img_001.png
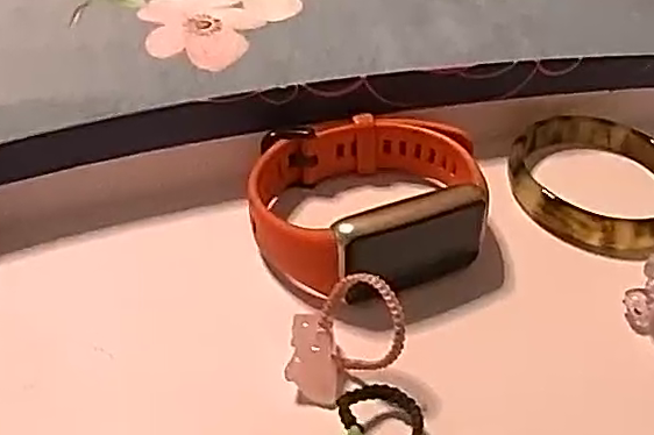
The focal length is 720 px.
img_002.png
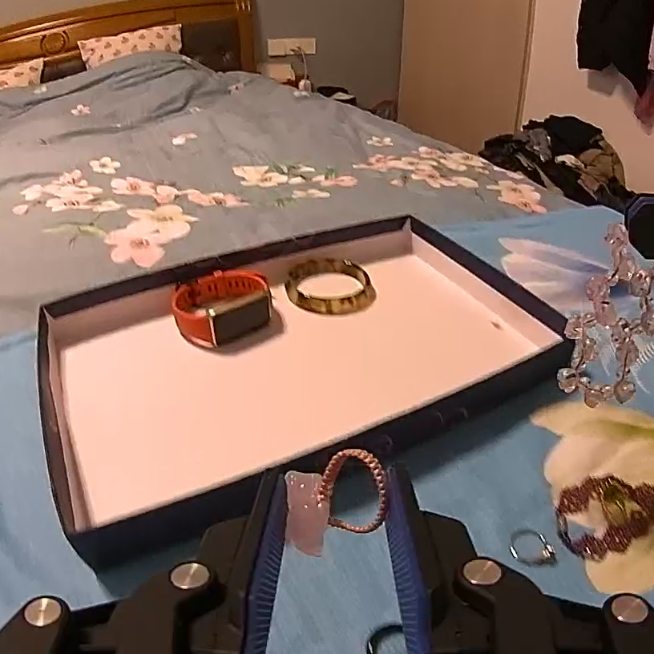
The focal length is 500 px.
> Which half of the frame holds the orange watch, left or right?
Left
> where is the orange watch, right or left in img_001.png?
Right
